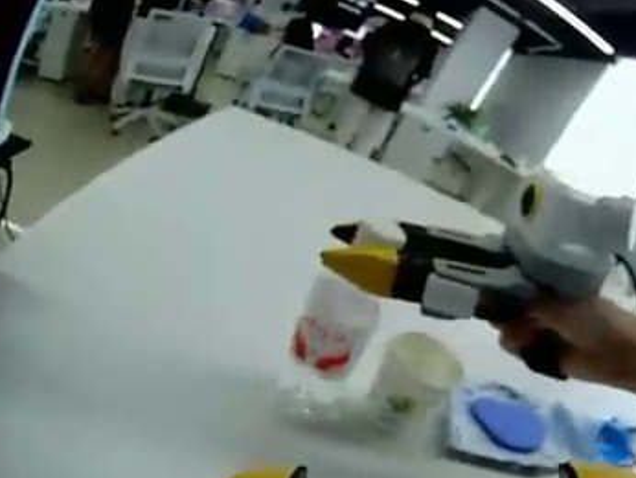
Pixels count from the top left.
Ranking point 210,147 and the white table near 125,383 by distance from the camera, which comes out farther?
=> Point 210,147
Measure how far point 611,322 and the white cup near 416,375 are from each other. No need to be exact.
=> 156 millimetres
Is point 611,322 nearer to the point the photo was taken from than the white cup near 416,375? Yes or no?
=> Yes
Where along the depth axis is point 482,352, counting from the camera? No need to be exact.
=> 494 millimetres
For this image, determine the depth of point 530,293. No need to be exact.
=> 212 millimetres
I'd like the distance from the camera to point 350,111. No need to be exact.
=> 2715 millimetres
